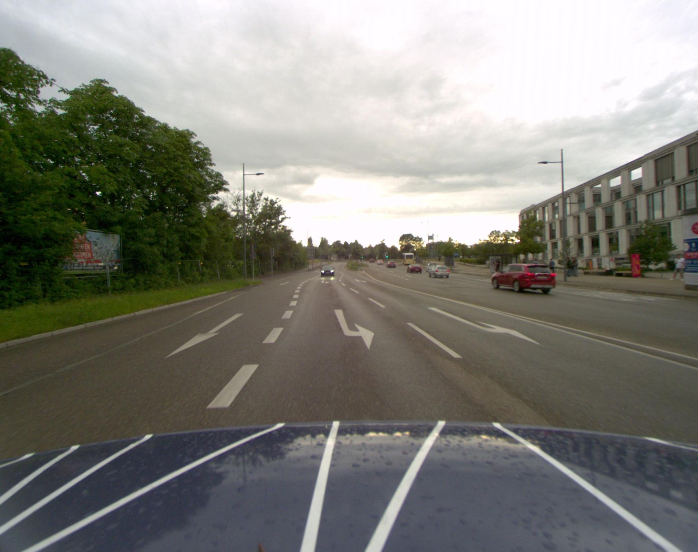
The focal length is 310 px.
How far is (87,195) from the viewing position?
17701 mm

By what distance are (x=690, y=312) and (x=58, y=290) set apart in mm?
24553

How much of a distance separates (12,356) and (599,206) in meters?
64.5

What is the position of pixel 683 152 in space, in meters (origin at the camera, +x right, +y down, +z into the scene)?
(36.55, -13.62, 35.37)

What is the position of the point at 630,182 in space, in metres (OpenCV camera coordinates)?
(37.96, -12.68, 43.42)

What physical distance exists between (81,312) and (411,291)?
1431cm

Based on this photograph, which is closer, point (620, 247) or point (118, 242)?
point (118, 242)

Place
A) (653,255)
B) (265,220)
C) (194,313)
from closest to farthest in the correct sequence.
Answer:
(194,313) < (653,255) < (265,220)

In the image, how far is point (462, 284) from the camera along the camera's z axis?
2464cm

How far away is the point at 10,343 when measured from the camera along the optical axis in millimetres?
6773

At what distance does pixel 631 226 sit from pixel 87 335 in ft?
190

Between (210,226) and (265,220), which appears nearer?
(210,226)

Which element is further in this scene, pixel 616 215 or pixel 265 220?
pixel 616 215

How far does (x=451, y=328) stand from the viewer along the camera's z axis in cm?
798

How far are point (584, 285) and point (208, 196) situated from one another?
92.6 feet

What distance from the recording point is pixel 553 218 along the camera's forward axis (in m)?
64.6

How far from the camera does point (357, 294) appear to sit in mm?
16653

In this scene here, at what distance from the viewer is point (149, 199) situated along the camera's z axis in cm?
2060

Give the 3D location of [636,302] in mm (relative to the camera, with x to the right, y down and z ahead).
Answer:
(12695, 1142, 14421)

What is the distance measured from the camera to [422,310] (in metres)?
10.8

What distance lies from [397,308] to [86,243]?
16.1 meters

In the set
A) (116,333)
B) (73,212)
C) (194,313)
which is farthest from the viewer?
(73,212)

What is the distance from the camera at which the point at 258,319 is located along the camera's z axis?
32.2 ft
